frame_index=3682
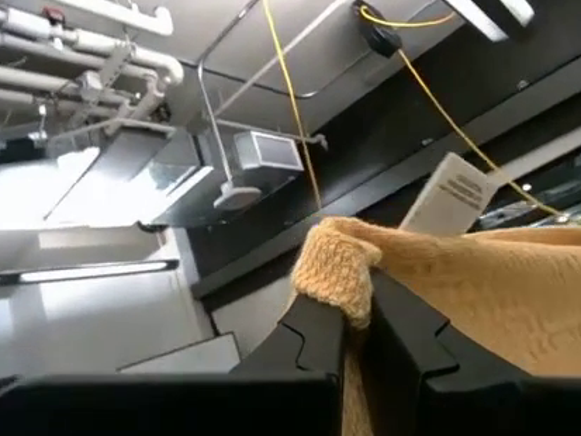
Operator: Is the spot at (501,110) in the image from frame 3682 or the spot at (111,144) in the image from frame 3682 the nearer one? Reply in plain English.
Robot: The spot at (111,144) in the image from frame 3682, I think.
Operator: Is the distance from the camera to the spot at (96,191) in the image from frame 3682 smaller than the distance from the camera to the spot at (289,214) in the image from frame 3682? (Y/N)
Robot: Y
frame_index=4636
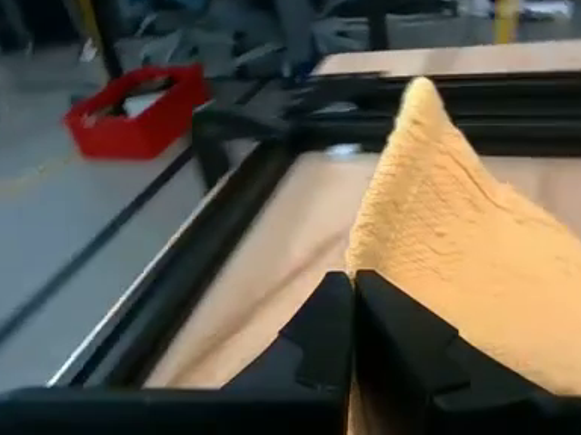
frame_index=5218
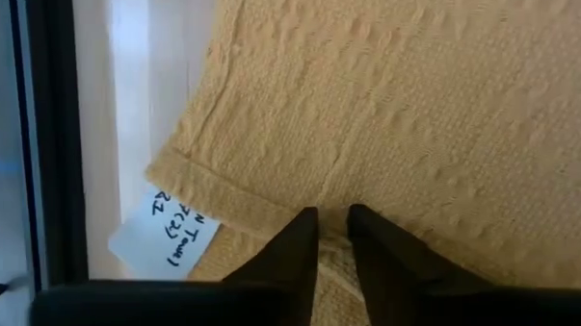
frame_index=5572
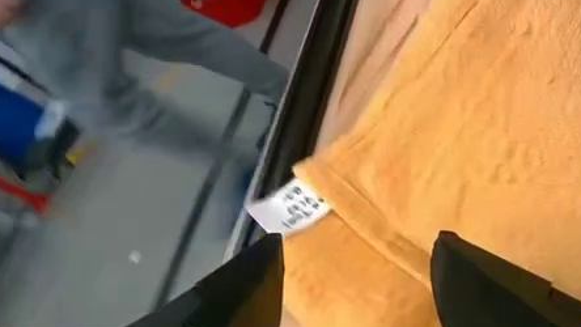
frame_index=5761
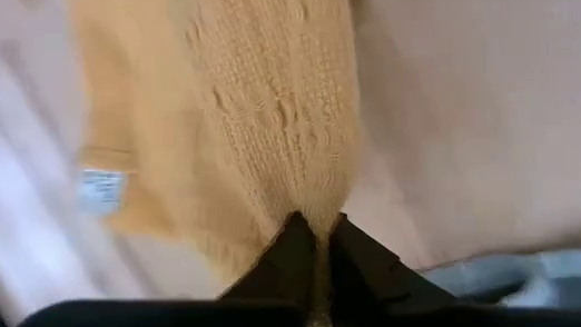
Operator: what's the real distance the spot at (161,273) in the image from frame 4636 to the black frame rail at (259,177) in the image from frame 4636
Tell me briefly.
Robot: roughly 9 cm
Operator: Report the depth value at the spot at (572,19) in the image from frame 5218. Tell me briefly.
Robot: Roughly 7 cm.
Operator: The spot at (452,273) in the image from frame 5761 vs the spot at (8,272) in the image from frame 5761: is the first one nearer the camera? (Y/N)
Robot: Y
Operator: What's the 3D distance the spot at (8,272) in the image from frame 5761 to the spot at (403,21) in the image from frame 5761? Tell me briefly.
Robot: Around 40 cm, point to point.
